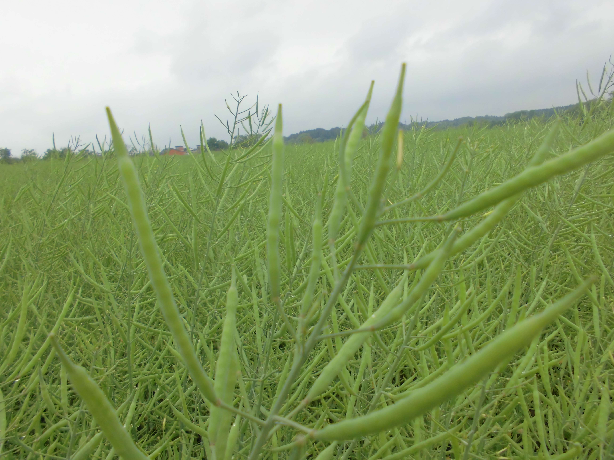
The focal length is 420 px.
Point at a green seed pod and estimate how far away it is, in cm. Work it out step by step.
Pixel: (156, 267)
Edges: (107, 107), (212, 402)
Apparent size = √((212 − 107)² + (402 − 107)²) = 313 px
Physical size ≈ 7.0 cm
Distance from the camera = focal length × physical size / apparent size = 420 × 7.0 / 313 = 9.4 cm
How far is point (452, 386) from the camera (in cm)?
8.2
